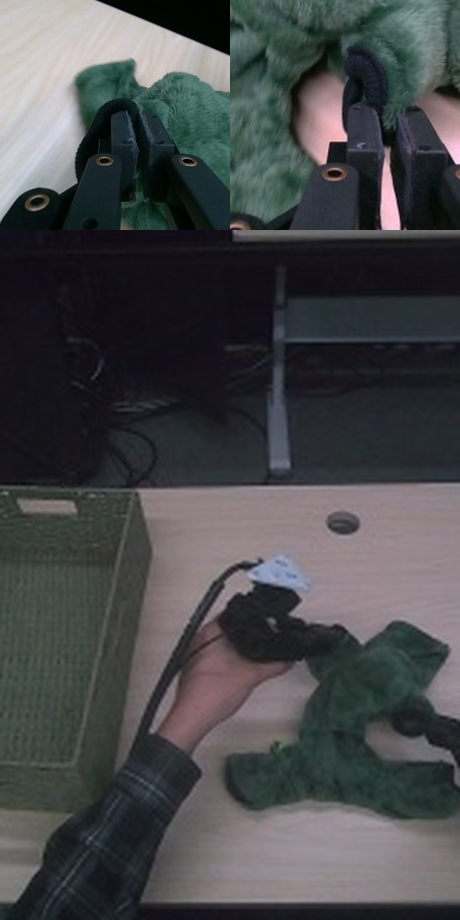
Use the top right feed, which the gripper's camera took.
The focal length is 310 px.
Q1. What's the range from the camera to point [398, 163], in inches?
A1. About 3.5 inches

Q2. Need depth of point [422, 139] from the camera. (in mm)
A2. About 80 millimeters

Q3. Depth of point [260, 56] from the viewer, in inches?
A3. About 6.2 inches

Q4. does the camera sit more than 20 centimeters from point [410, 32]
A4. No

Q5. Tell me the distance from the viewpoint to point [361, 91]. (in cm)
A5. About 11.4 centimeters

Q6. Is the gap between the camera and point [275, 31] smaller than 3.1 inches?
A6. No

